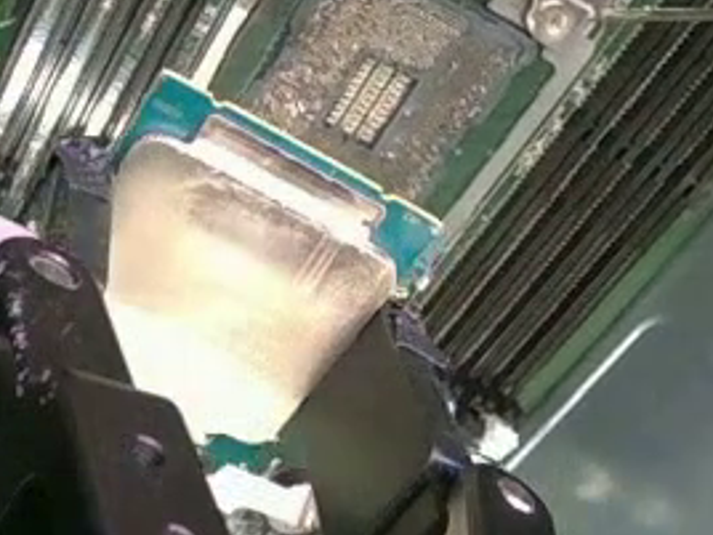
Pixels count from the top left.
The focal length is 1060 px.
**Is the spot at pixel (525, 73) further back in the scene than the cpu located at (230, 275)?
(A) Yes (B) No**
(A)

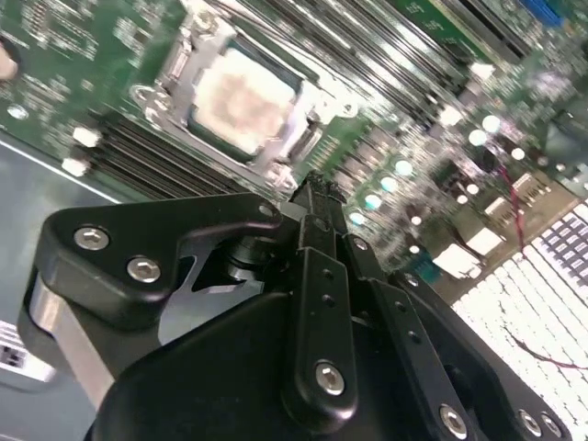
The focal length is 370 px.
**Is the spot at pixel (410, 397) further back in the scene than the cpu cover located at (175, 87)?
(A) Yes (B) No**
(B)

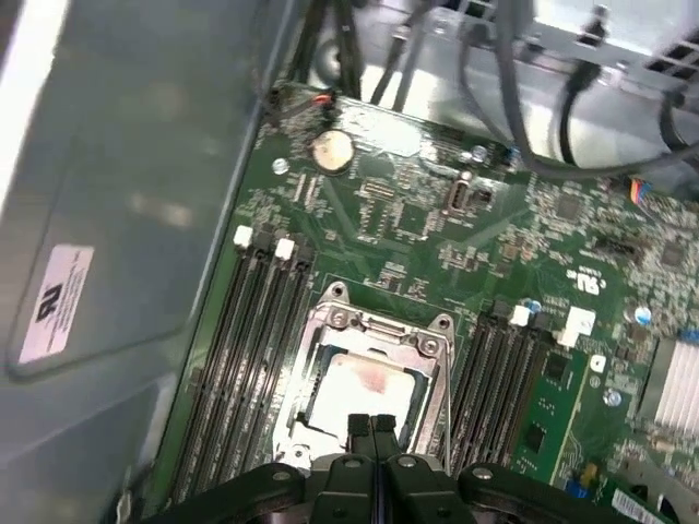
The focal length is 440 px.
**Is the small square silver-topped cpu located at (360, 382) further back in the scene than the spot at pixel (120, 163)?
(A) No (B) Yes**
(B)

